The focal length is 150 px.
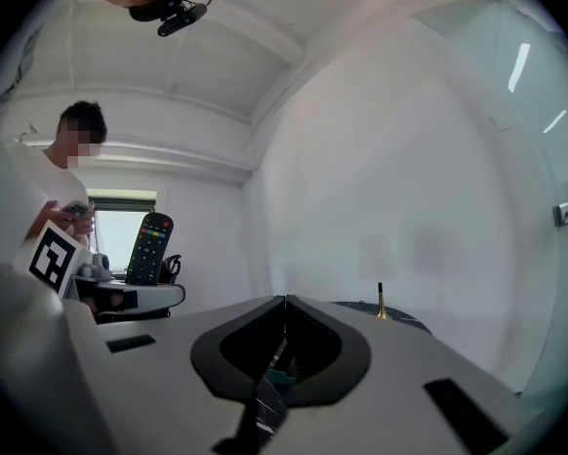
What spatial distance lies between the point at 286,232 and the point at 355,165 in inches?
28.89

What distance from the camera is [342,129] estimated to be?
2.612ft

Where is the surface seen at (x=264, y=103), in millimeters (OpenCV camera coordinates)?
(-286, -1774, 1725)

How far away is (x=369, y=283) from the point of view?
0.70m

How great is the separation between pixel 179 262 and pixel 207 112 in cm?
205.3

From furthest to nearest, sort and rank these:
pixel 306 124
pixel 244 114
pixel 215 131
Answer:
1. pixel 244 114
2. pixel 215 131
3. pixel 306 124

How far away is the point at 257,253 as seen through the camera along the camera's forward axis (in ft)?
5.33

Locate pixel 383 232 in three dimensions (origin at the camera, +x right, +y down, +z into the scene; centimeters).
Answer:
(49.5, 2.8, 65.2)

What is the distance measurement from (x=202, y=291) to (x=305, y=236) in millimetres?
1282

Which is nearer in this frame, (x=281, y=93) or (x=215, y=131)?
(x=281, y=93)

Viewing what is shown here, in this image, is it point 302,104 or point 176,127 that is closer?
point 302,104

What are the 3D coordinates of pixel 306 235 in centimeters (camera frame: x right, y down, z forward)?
(16.5, 6.0, 105.3)

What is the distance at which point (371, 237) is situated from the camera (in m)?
0.49

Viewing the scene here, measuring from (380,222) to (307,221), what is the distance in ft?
1.62

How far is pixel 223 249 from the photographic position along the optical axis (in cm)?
166.2

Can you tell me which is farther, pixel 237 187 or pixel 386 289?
pixel 237 187

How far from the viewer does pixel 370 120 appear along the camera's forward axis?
0.65 metres

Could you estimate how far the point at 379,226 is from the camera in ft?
2.19

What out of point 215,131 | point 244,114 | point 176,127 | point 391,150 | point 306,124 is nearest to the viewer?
point 391,150

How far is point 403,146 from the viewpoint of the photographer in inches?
21.17

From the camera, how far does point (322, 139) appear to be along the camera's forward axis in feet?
3.02

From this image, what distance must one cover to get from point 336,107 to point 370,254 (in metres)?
0.98

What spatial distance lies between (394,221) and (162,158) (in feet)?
6.17
